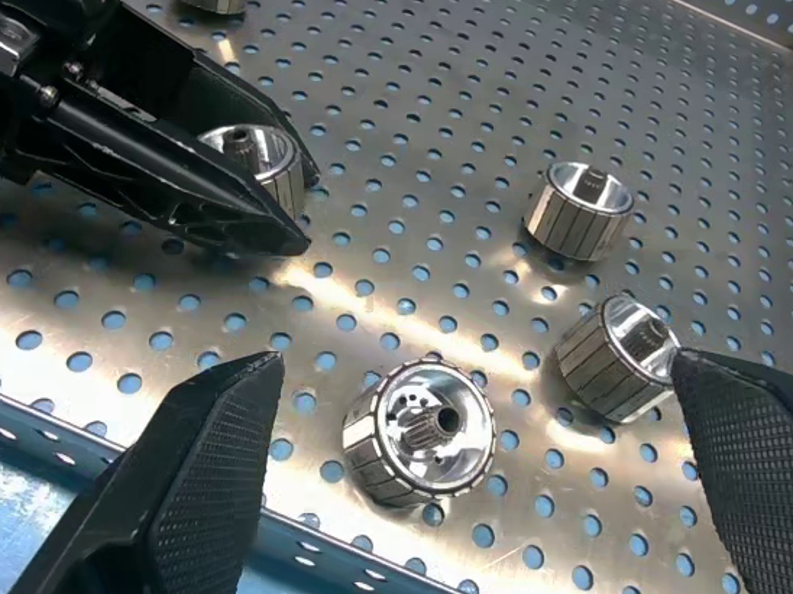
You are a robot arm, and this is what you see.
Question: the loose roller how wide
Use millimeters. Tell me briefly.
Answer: 39 mm or so.

